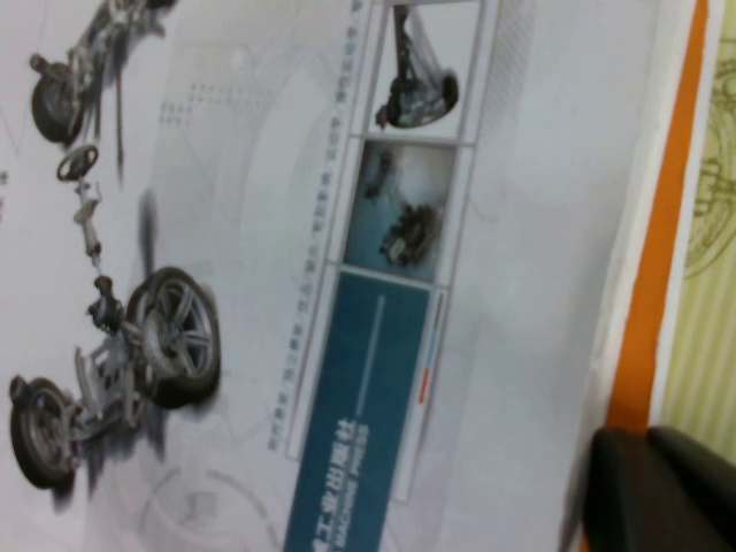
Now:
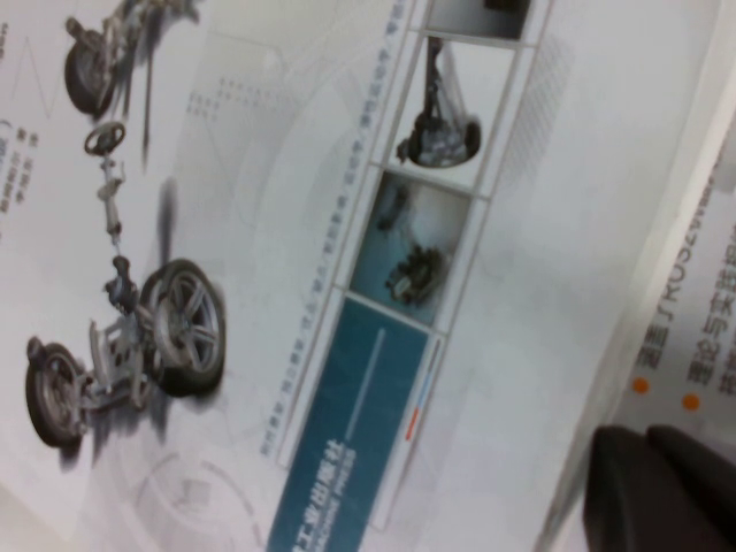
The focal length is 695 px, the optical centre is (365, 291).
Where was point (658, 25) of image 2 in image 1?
out of view
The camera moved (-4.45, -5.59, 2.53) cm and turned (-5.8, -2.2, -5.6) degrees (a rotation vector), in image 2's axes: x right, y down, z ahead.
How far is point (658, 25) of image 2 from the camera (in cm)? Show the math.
In image 1: out of view, so can't triangulate
Depth ≈ 10.3 cm
